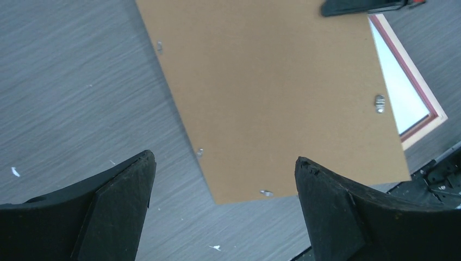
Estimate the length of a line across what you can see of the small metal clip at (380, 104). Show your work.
Physical size ≈ 2.3 cm
Edges: (380, 94), (380, 113)
Size in pixels = 113 − 94 = 19 px
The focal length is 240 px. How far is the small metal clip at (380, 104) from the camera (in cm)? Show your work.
Depth = focal length × physical size ÷ size in pixels = 240 × 2.3 ÷ 19 = 29.1 cm
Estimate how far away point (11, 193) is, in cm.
40.3
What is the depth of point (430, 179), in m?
0.472
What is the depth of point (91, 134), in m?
0.420
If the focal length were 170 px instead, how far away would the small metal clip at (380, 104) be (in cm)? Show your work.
Depth = focal length × physical size ÷ size in pixels = 170 × 2.3 ÷ 19 = 20.6 cm
